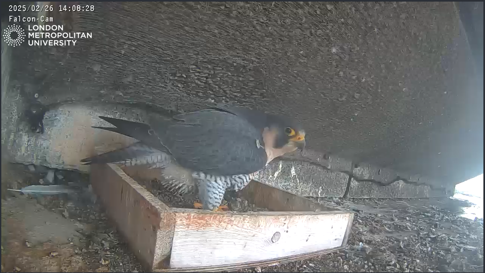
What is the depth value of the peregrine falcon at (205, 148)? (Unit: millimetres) 876
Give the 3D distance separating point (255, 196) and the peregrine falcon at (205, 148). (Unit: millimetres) 259
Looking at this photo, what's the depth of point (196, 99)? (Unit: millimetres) 1045
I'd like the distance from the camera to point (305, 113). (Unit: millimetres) 1154
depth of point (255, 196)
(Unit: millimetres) 1071
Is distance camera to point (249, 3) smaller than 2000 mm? Yes
